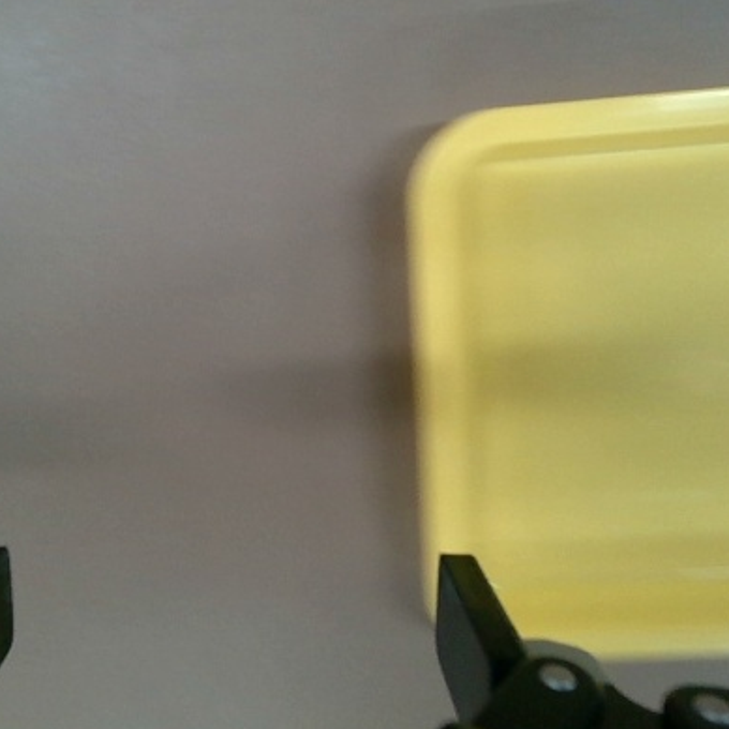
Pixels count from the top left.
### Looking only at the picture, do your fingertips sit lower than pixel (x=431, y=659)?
No

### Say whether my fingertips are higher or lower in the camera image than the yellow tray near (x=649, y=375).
Lower

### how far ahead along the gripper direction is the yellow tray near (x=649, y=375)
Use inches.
7.0 in

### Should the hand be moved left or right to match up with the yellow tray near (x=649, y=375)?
Right

